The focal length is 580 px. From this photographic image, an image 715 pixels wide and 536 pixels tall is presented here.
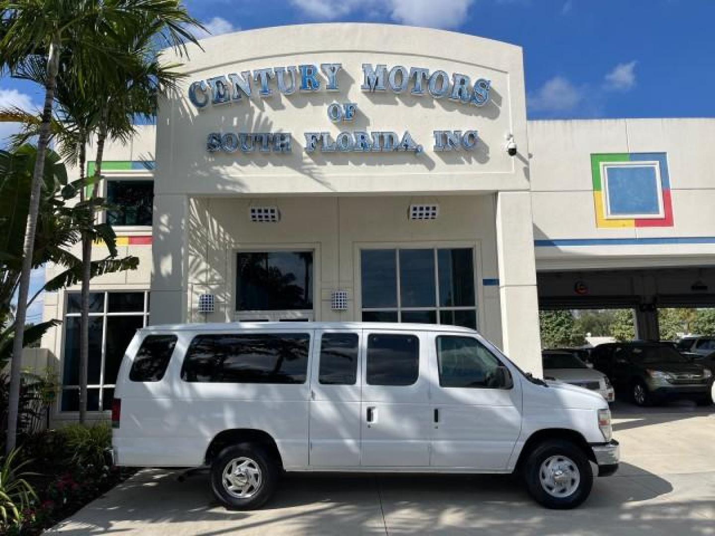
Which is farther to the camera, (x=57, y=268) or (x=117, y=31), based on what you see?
(x=57, y=268)

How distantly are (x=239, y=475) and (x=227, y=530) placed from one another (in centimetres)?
70

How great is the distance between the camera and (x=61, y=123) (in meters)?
9.79

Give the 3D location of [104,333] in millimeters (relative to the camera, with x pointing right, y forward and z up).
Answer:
(-5426, 12461, -1398)

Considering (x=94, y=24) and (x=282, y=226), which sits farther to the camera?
(x=282, y=226)

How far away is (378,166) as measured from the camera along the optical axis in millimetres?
10672

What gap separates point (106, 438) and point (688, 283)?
2490cm

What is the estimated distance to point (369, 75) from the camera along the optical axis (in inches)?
427

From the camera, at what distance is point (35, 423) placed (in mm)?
11078

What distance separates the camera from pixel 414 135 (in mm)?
10797

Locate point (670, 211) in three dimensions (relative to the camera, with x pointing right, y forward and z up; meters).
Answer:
(7.21, 13.41, 1.30)

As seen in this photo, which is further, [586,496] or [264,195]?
[264,195]

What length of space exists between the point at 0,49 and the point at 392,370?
6.26 m

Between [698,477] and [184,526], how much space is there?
651 centimetres

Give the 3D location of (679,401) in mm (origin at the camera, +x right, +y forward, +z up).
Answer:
(8638, 15641, -3595)

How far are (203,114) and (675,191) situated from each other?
1061cm

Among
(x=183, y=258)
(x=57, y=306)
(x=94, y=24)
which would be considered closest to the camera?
(x=94, y=24)

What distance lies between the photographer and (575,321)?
77.9m

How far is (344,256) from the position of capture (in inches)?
487

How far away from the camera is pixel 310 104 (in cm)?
1086

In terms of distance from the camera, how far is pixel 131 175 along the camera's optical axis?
1294 centimetres

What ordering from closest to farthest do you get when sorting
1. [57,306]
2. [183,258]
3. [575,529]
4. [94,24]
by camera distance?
1. [575,529]
2. [94,24]
3. [183,258]
4. [57,306]

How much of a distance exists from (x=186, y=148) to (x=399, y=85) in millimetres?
4108
